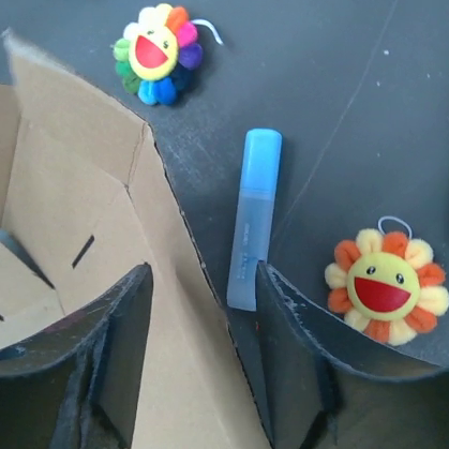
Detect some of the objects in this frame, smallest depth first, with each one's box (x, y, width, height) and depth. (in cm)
1. blue translucent tube: [227, 129, 55, 182]; 27.1 cm
2. smiling flower plush: [114, 3, 89, 102]; 29.8 cm

